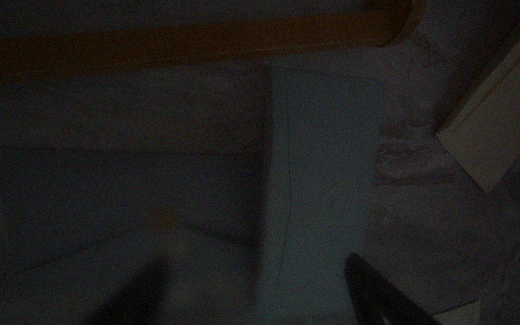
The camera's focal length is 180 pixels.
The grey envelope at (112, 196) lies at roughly 14.5 cm from the camera.
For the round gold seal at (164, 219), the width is 2.6 cm.
